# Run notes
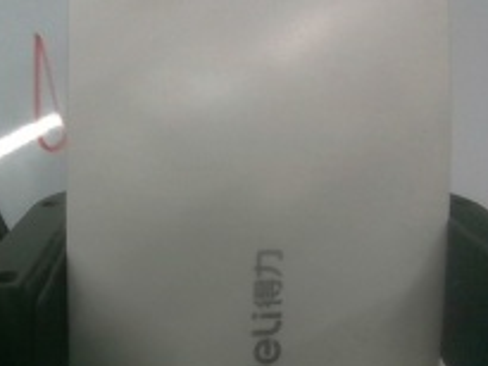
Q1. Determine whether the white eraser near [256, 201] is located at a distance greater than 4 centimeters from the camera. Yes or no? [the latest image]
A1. yes

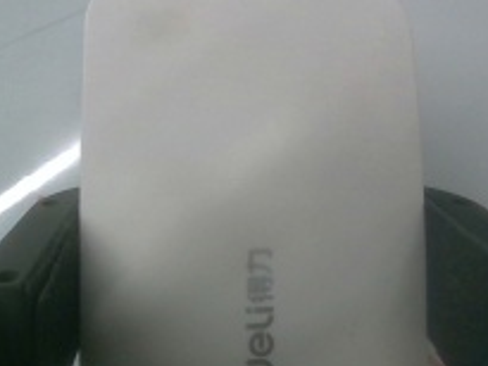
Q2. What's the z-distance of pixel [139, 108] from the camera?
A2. 8.8 centimeters

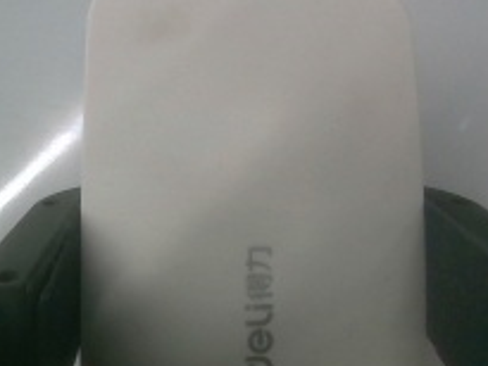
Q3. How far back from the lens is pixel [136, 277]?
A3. 8.7 centimeters

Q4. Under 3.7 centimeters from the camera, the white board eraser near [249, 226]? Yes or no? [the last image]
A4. no

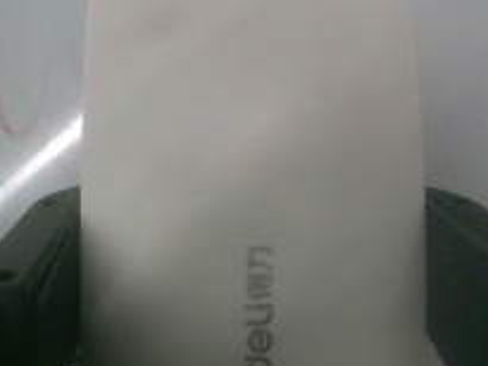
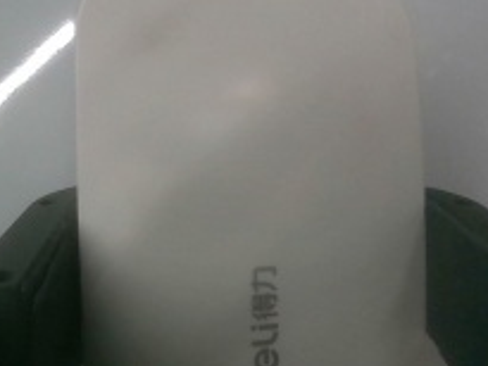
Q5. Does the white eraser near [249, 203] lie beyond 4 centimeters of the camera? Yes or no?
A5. yes

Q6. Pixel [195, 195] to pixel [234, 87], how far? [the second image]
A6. 2.0 centimeters

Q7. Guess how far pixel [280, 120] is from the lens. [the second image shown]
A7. 9.2 centimeters

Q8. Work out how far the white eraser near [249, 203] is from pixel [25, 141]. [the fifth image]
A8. 5.3 centimeters

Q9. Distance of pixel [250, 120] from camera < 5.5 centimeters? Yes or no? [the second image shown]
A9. no

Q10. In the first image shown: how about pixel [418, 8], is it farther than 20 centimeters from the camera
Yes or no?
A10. no

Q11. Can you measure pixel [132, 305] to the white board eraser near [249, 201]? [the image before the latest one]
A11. 2.7 centimeters

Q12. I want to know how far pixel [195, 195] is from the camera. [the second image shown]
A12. 8.8 centimeters

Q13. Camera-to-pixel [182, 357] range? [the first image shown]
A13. 8.0 centimeters

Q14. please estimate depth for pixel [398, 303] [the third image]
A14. 9.3 centimeters

